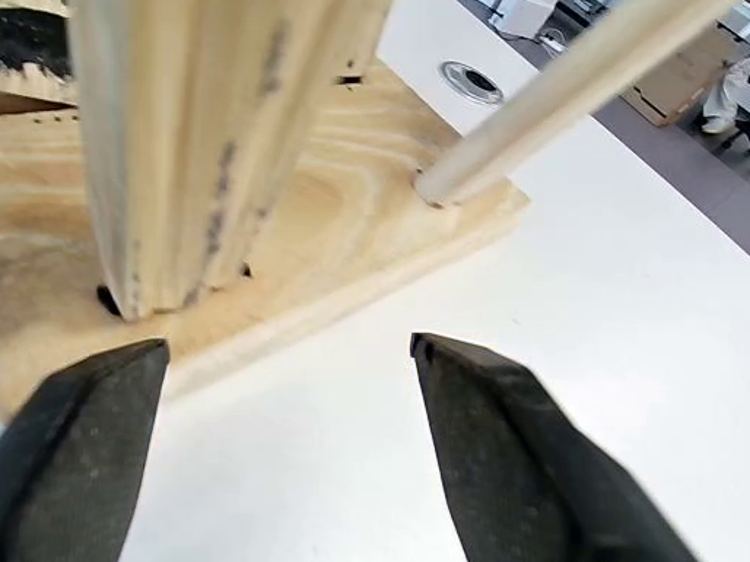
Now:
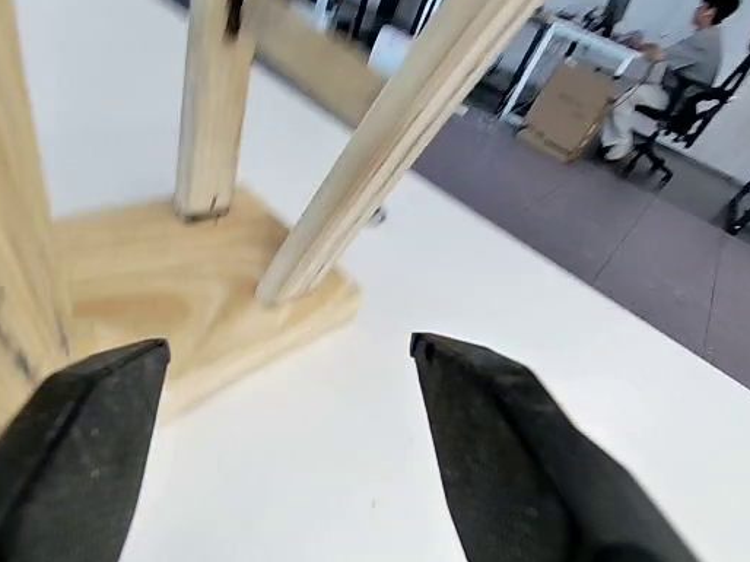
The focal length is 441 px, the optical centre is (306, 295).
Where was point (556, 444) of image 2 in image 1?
on the gripper
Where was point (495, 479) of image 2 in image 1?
on the gripper
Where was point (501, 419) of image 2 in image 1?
on the gripper
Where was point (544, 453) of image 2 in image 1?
on the gripper
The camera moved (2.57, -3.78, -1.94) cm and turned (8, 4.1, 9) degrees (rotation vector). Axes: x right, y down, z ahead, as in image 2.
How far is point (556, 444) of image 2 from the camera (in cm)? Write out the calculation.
Same point in image 1: it moves with the camera, so can't triangulate
Depth by eye: about 6.0 cm
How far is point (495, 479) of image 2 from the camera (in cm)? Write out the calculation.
Same point in image 1: it moves with the camera, so can't triangulate
Depth by eye: about 6.7 cm
